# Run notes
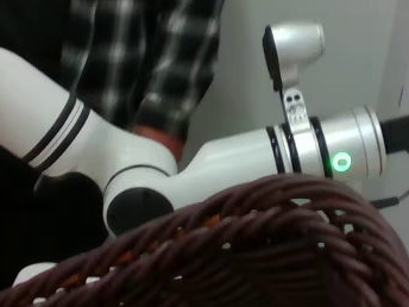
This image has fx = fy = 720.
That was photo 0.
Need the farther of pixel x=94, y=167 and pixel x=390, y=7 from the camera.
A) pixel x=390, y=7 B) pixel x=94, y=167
A) pixel x=390, y=7
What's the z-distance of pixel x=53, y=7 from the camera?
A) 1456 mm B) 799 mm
B) 799 mm
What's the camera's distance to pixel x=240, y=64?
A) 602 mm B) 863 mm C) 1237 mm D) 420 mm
C) 1237 mm
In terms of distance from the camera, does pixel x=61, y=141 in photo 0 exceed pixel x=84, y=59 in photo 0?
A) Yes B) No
B) No
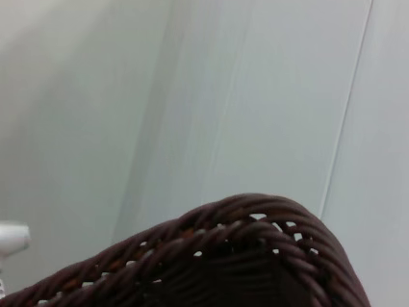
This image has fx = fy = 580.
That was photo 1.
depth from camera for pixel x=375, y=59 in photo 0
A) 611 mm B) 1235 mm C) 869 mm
B) 1235 mm
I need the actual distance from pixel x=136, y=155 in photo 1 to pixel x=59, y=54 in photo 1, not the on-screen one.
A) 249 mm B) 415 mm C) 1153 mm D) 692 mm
A) 249 mm
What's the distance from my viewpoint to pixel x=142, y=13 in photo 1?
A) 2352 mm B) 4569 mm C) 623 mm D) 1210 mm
D) 1210 mm
